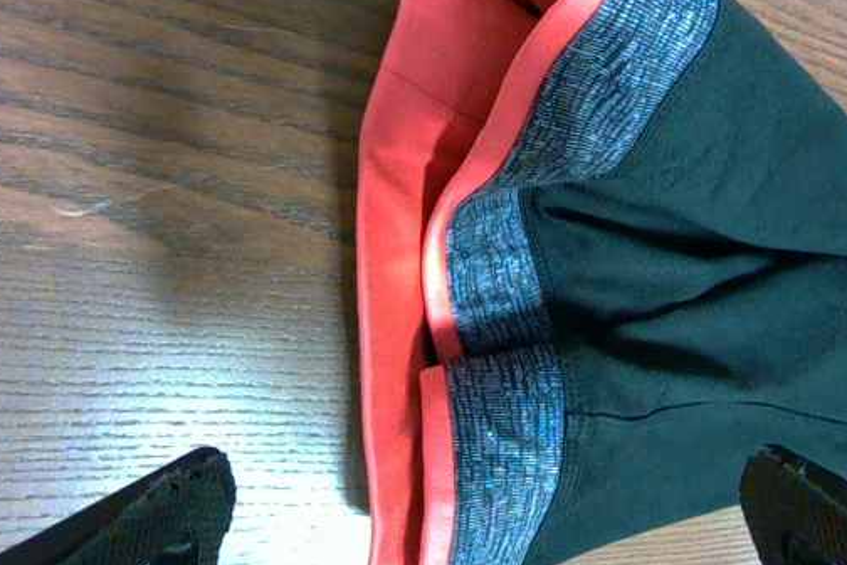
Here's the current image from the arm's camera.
the black fabric seen at (785, 296) left or right of hand: Right.
the black fabric seen at (785, 296) distance along gripper axis: 14 cm.
